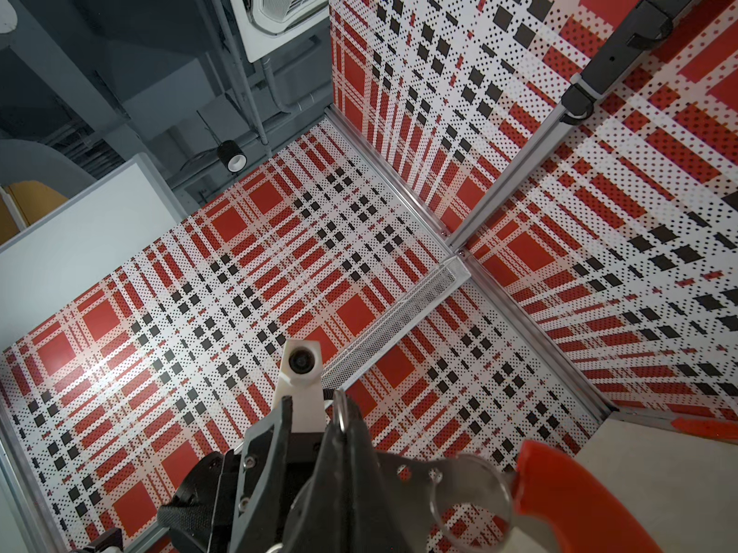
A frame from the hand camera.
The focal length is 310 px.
Question: Is pixel column 294, row 308 in front of pixel column 539, row 114, as seen from the camera? Answer in JSON.
Answer: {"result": false}

Question: Checking: how far is pixel column 443, row 21 from my camera right now, in centimeters? Answer in JSON.
Answer: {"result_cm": 45.3}

Question: Nearer to camera: pixel column 687, row 315, or pixel column 434, row 285? Answer in JSON.
Answer: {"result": "pixel column 687, row 315"}

Question: Distance of pixel column 294, row 308 relative to pixel column 76, row 289, in centimeters? Answer in JSON.
Answer: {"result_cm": 56.1}

